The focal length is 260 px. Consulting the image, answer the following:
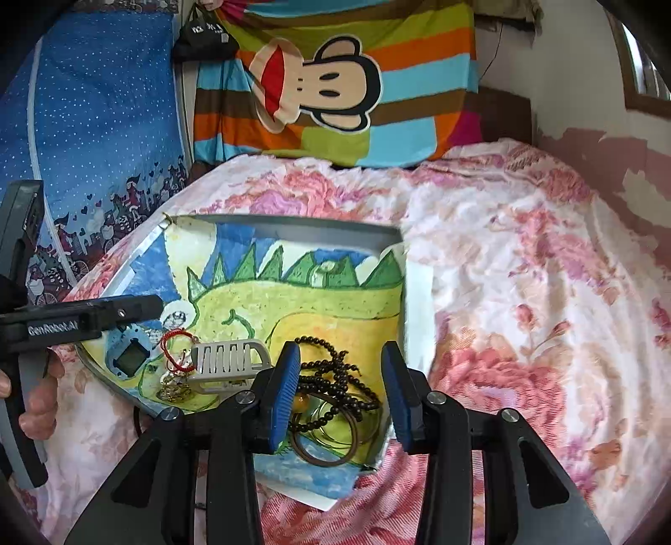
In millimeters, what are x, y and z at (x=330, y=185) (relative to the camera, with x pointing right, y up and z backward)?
(-16, 226, -569)

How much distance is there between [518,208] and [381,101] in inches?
34.66

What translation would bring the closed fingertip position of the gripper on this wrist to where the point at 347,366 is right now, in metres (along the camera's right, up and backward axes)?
(0.007, -0.028, -0.063)

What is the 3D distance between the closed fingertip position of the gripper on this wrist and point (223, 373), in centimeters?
8.0

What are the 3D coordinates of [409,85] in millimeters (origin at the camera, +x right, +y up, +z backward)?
(349, 952, -936)

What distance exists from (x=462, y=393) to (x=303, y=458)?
12.5cm

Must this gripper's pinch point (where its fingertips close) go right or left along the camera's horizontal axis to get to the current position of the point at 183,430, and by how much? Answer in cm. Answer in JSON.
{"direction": "left", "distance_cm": 4.8}

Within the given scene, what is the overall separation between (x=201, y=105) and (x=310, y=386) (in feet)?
4.943

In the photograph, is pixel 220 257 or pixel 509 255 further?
pixel 509 255

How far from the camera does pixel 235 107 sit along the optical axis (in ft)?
3.295

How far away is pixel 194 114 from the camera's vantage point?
3.311 ft

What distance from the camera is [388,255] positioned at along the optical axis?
0.259 meters

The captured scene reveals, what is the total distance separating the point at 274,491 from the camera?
0.461 ft

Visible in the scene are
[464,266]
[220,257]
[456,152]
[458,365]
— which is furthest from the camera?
[456,152]

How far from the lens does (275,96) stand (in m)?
1.010

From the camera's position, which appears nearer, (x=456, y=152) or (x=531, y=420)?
(x=531, y=420)

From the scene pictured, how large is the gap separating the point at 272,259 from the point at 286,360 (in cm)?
20.9

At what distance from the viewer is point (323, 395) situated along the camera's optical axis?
0.155 m

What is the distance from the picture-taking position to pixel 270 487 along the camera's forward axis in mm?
139

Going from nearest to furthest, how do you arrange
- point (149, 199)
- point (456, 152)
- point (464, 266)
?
point (464, 266), point (149, 199), point (456, 152)

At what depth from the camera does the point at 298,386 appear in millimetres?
162

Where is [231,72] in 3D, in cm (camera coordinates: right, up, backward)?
(-56.7, 112.7, -94.7)

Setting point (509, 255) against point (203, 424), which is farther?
point (509, 255)

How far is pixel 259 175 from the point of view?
1.726ft

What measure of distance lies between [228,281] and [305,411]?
0.177 metres

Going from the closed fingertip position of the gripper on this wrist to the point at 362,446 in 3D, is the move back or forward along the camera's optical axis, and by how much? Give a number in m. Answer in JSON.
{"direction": "forward", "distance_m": 0.021}

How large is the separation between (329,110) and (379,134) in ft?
0.924
